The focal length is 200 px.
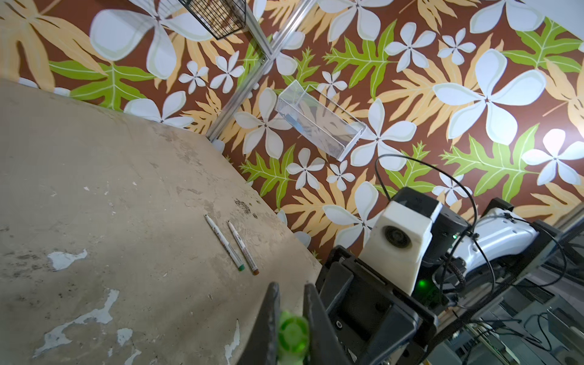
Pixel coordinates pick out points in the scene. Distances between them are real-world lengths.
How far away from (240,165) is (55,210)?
2.023 ft

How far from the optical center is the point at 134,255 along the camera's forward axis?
10.49 inches

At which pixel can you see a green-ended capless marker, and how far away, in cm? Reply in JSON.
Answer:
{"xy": [225, 245], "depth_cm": 40.0}

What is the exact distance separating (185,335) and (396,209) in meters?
0.27

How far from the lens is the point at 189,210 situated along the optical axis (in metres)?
0.41

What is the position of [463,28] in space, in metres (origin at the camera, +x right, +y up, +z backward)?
(0.523, 0.431, -0.620)

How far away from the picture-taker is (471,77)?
2.018ft

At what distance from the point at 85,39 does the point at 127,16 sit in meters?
0.09

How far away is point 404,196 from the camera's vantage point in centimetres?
15.7

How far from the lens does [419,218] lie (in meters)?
0.14

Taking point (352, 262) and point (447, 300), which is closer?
point (352, 262)

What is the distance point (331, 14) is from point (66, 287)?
917mm

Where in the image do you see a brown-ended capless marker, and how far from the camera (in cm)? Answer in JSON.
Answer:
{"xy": [243, 249], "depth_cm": 42.9}

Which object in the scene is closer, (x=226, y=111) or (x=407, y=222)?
(x=407, y=222)

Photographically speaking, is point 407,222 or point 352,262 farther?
point 352,262

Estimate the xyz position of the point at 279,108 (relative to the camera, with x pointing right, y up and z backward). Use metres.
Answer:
(-0.036, 0.214, -0.653)

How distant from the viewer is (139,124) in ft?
1.68

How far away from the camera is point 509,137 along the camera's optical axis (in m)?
0.59

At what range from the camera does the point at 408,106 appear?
26.10 inches
